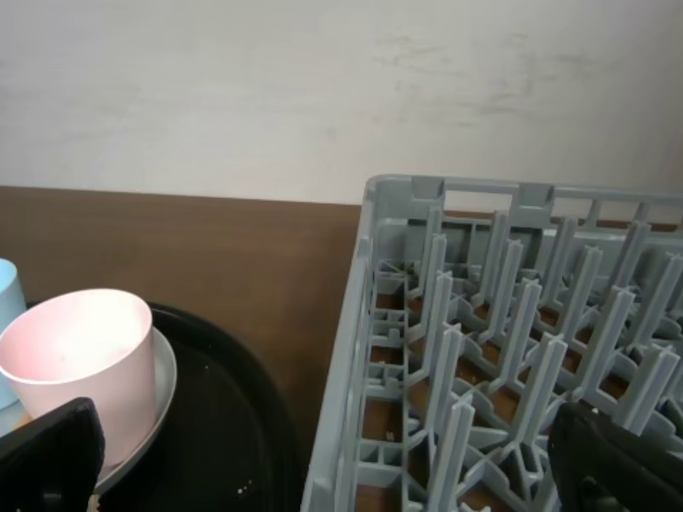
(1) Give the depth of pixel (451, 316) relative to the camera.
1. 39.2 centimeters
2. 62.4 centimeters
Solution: 1.
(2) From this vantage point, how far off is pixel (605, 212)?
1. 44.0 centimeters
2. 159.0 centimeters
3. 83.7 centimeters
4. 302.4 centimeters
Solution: 1.
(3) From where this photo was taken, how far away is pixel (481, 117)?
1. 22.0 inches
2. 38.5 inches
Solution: 1.
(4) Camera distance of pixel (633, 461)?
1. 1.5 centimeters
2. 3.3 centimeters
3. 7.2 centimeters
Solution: 3.
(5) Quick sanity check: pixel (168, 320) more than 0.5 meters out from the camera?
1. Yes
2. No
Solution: 2.
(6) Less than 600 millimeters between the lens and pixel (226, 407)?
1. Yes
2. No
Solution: 1.
